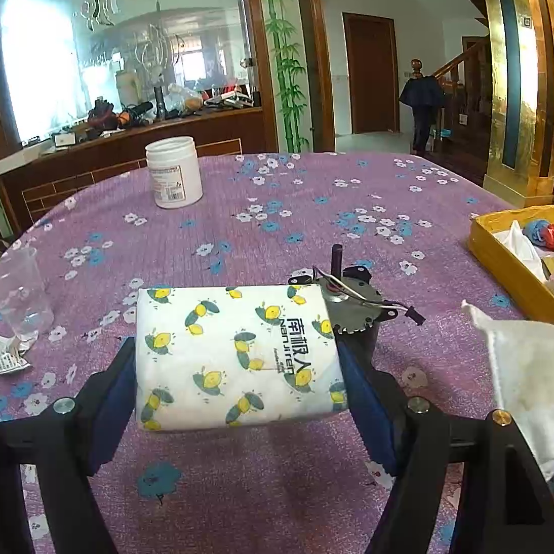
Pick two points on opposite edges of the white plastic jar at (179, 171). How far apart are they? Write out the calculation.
Real span ≈ 8.3 cm
Endpoints: (150, 177), (199, 167)
Span in the image = sqrt((199 - 150)^2 + (177 - 167)^2) = 50 px
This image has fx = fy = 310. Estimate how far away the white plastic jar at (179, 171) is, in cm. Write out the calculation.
Depth = focal length * real span / span in the image = 310 * 8.3 / 50 = 51.5 cm
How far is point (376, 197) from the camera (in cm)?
46.4
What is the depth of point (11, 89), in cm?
106.4
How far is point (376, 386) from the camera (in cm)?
8.3
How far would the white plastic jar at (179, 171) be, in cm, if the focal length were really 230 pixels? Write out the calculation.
Depth = focal length * real span / span in the image = 230 * 8.3 / 50 = 38.2 cm
